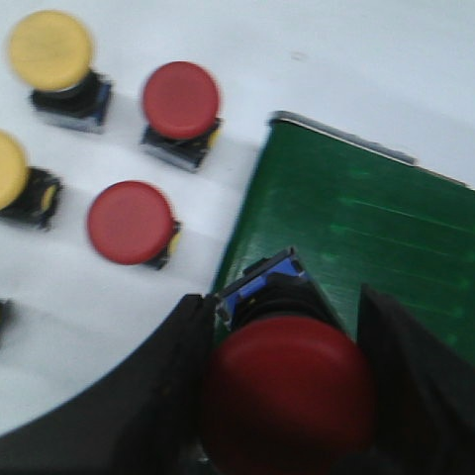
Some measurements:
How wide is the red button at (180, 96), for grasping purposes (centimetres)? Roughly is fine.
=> 4
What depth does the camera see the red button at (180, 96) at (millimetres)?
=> 234
